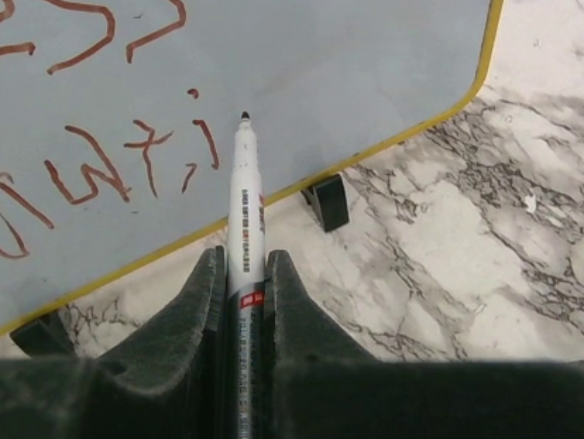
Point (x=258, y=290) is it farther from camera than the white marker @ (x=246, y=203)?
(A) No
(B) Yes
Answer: (A)
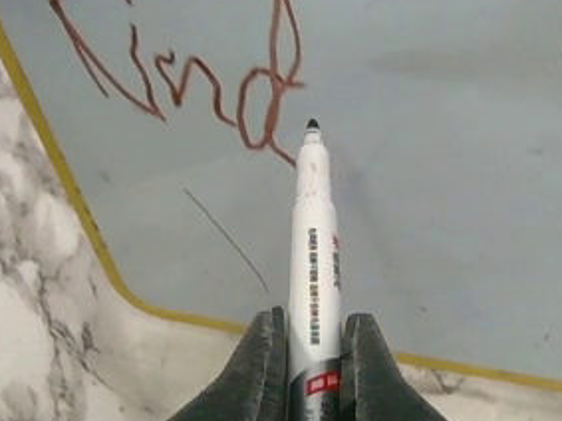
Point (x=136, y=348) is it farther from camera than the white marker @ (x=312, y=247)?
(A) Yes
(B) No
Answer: (A)
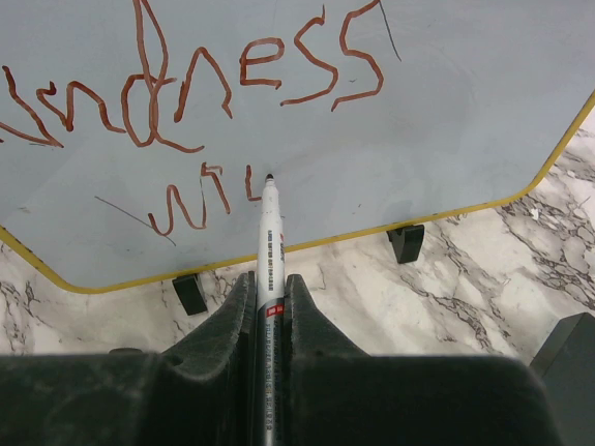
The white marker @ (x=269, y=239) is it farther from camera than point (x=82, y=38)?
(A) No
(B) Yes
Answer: (B)
